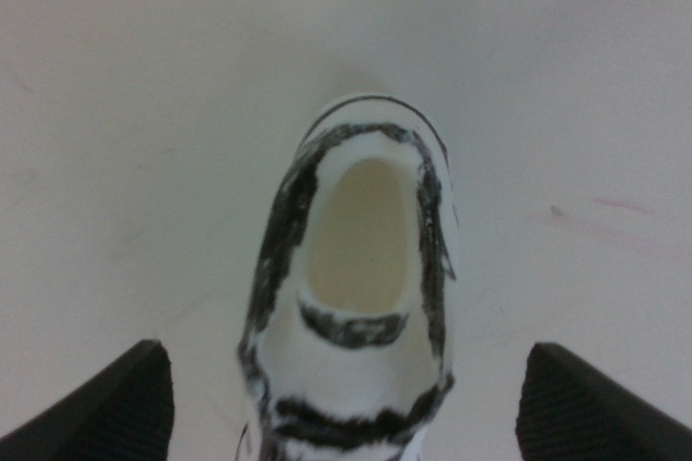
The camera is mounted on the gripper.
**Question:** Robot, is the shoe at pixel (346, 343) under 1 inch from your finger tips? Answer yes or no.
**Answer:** yes

